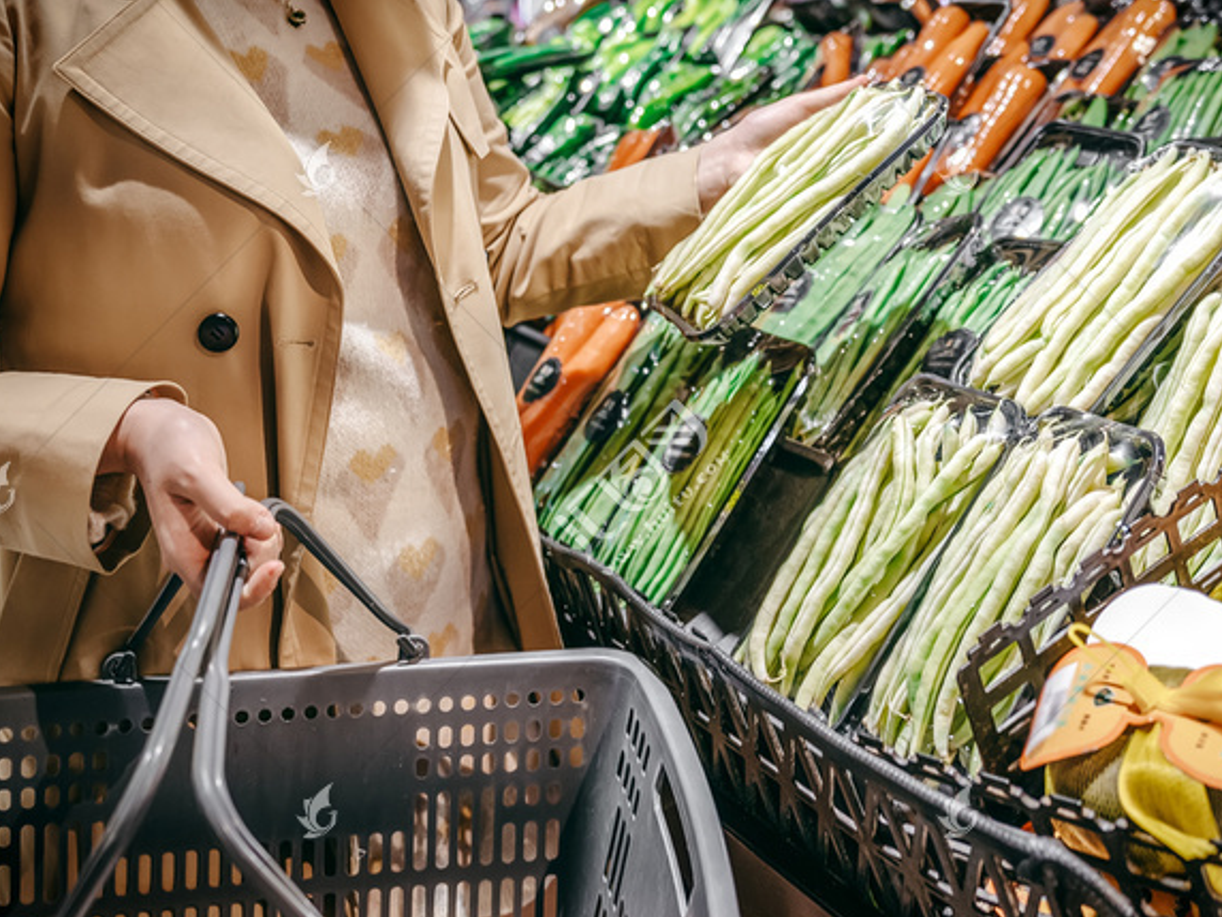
Measured from the camera, the closer of the basket's perforated side at (x=197, y=907) and the carrot at (x=571, y=372) is the basket's perforated side.
The carrot at (x=571, y=372) and the plastic-wrapped vegetable pack at (x=998, y=580) are 53 centimetres apart.
The camera's distance to the plastic-wrapped vegetable pack at (x=998, y=580) comes out to 92 centimetres.
